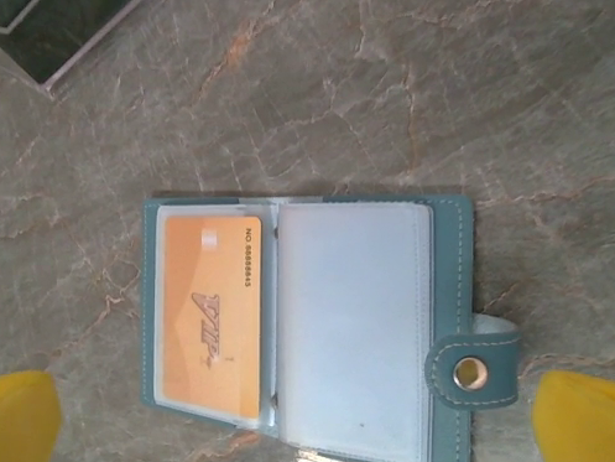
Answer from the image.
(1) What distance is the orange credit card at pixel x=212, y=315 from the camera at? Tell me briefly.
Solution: Around 21.6 centimetres.
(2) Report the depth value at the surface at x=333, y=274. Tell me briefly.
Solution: 18.9 centimetres.
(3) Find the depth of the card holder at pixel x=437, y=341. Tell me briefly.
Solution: Somewhere near 16.5 centimetres.
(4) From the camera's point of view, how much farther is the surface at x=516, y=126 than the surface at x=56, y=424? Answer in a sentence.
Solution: It's 7.1 centimetres deeper.
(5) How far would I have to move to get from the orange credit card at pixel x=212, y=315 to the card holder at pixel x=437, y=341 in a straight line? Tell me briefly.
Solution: Around 10.0 centimetres.
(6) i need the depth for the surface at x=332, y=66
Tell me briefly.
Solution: Roughly 19.8 centimetres.
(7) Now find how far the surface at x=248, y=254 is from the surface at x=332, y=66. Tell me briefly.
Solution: approx 8.7 centimetres
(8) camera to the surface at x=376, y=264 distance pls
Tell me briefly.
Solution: Approximately 18.0 centimetres.
